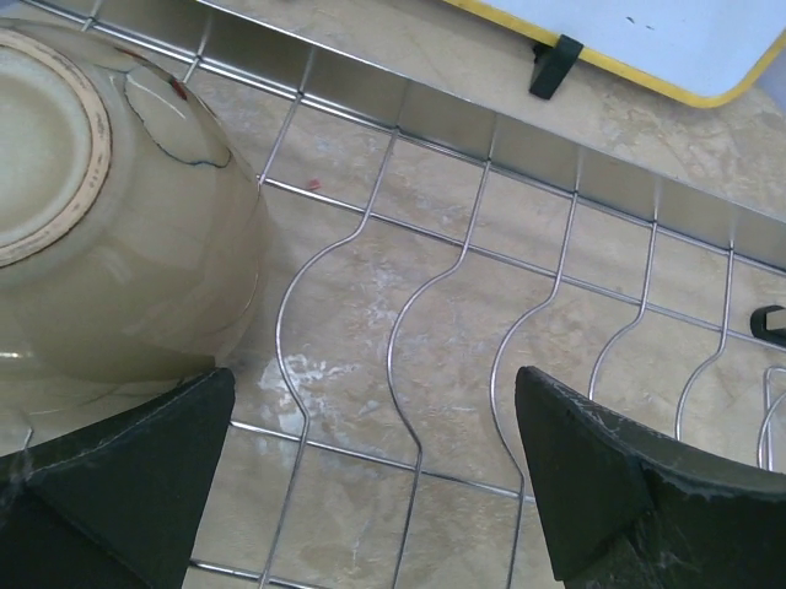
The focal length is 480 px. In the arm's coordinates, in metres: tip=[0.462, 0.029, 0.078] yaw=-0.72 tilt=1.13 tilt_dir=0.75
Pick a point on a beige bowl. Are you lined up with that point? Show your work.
Beige bowl: at (135, 215)
Spot straight below the gripper: (348, 395)
Gap right in the picture ~ -0.059 m
Gap up in the picture ~ 0.026 m
Picture right, in the arm's axes = (cos(yaw), sin(yaw)) = (cos(-0.72), sin(-0.72)) = (0.752, -0.659)
Picture up, in the arm's axes = (-sin(yaw), cos(yaw)) = (0.659, 0.752)
Move = gap right * picture right + gap up * picture up = -0.059 * (0.752, -0.659) + 0.026 * (0.659, 0.752) = (-0.027, 0.058) m
Goal = tip + move = (0.462, 0.029) + (-0.027, 0.058) = (0.435, 0.087) m
Length of the move = sqrt((-0.027)**2 + 0.058**2) = 0.064 m
Lined up (within 0.02 m)? 0.064 >= 0.02, so no
